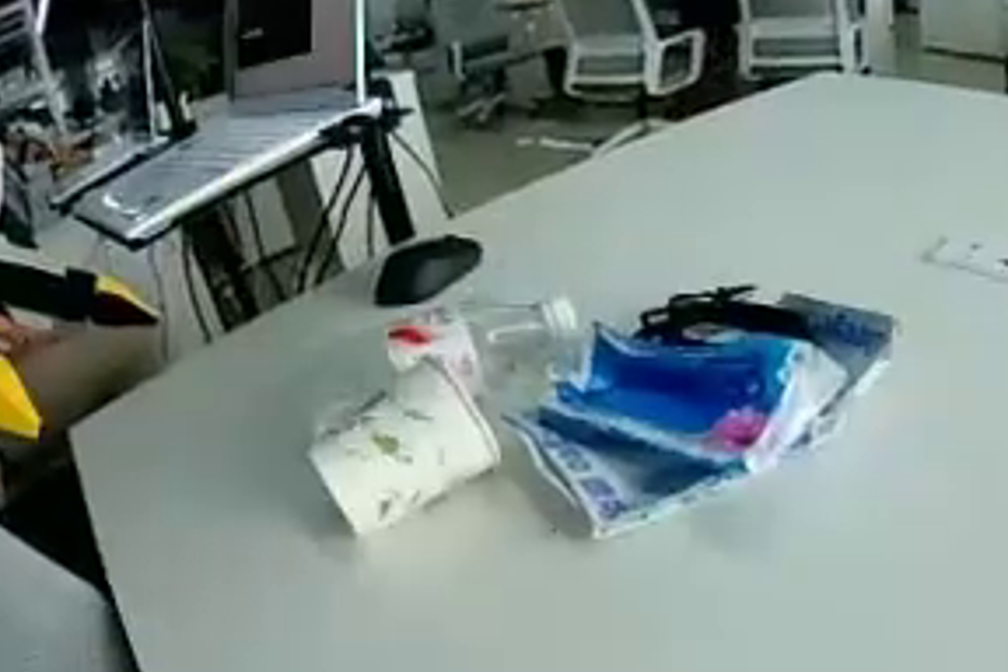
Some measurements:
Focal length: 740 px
In the wrist camera's frame, what's the left/right, up/down and forward/back translation from the laptop near 295,64 to the black mouse near 428,267?
(A) left: 6.7 in; up: 9.2 in; back: 2.8 in (B) right: 6.7 in; down: 9.2 in; back: 2.8 in (C) right: 6.7 in; up: 9.2 in; back: 2.8 in (D) left: 6.7 in; down: 9.2 in; back: 2.8 in
B
Would a 1 in gap between the fingers be wide enough for the paper cup?
(A) Yes (B) No
B
The black mouse is staying where it is; to get the paper cup there, must it go farther from the camera or closer to it?
(A) farther (B) closer
A
To place the paper cup at the black mouse, would a person move it down or up in the picture?
(A) down (B) up
B
